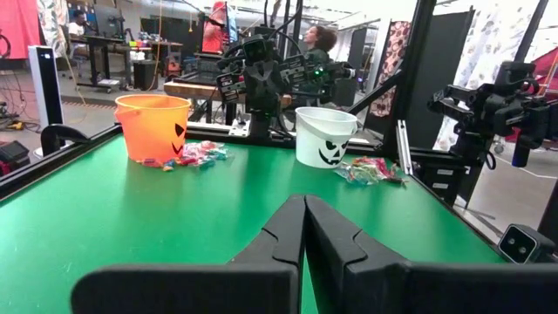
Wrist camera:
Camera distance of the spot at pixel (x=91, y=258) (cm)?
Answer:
31.0 cm
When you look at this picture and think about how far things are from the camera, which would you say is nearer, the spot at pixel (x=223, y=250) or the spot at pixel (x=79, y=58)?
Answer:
the spot at pixel (x=223, y=250)
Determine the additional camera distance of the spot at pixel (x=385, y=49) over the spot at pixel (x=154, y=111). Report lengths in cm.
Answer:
360.9 cm
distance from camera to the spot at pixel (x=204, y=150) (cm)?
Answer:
65.5 cm
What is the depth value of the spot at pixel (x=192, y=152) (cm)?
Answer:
63.8 cm
